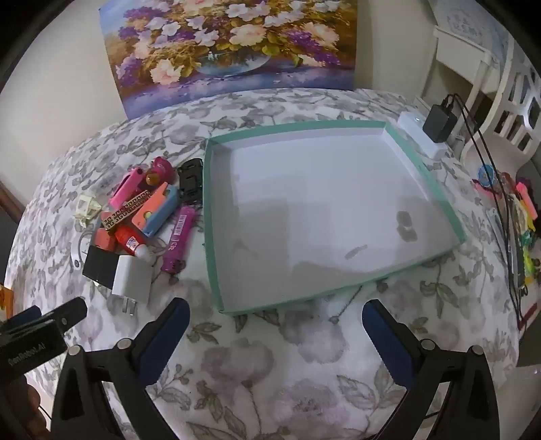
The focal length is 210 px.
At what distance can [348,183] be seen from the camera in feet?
0.813

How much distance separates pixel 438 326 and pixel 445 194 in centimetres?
20.8

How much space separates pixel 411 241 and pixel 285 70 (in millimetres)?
430

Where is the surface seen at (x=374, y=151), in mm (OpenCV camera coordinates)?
(157, -135, 278)

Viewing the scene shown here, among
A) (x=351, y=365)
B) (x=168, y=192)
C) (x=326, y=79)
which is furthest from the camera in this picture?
(x=326, y=79)

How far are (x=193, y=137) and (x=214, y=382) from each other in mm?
356

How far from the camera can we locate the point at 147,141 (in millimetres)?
324

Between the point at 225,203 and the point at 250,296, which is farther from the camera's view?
the point at 225,203

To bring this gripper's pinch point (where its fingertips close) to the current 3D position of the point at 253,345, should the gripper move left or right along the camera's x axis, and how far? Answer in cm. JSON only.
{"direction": "left", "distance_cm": 2.0}

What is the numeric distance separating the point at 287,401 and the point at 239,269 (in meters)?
0.138

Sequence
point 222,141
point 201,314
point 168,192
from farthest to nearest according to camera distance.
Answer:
point 222,141 > point 168,192 > point 201,314

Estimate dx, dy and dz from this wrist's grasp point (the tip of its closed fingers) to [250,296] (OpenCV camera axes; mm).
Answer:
(-24, 19, 63)

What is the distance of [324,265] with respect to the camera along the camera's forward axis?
0.202 meters

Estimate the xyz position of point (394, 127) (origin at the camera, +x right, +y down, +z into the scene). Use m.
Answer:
(0.239, -0.221, 0.318)

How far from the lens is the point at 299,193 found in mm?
242

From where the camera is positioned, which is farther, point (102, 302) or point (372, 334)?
point (102, 302)

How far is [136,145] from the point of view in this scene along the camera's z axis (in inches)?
12.87

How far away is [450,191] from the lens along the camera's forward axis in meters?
0.246

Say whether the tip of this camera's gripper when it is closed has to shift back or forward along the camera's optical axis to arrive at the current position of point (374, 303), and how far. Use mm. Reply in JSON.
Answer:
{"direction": "back", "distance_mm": 36}

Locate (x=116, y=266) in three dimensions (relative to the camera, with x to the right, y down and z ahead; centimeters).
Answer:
(-17.5, 3.1, 18.0)

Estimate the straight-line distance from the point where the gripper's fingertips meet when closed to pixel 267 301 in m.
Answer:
0.066

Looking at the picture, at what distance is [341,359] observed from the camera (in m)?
0.162

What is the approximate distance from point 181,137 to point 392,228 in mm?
360

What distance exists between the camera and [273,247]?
0.700 feet

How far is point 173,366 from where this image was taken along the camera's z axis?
0.161 m

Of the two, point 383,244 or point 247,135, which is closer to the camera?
point 383,244

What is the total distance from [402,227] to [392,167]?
0.107 metres
